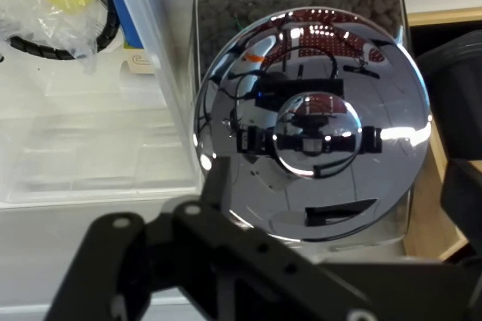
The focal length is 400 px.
What would you say the width of the round knob is?
=> 4.6 cm
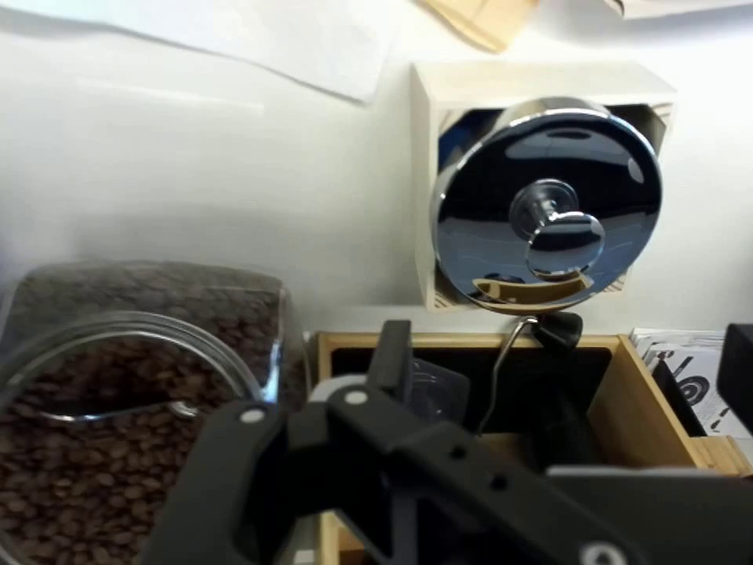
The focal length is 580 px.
What would you say the width of the lid near x=547, y=197 is?
=> 12.5 cm
